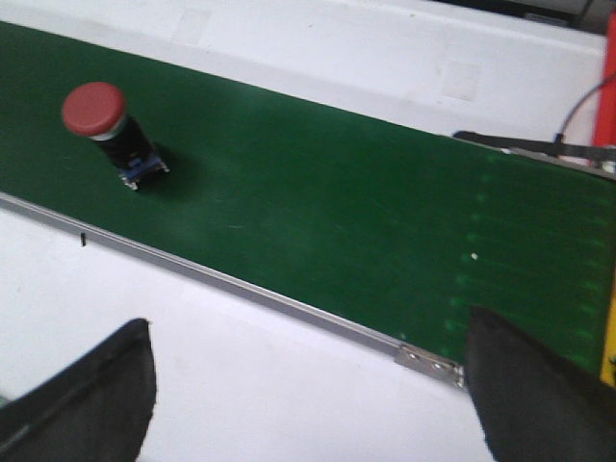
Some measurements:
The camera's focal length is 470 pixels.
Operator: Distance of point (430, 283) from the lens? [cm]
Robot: 30.1
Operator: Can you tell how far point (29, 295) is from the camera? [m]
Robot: 0.398
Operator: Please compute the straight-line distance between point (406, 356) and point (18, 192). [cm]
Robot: 30.0
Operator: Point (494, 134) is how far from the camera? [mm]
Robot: 416
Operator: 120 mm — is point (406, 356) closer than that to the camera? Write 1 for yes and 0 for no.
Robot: 0
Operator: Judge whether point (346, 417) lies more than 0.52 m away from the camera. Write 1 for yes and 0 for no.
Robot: 0
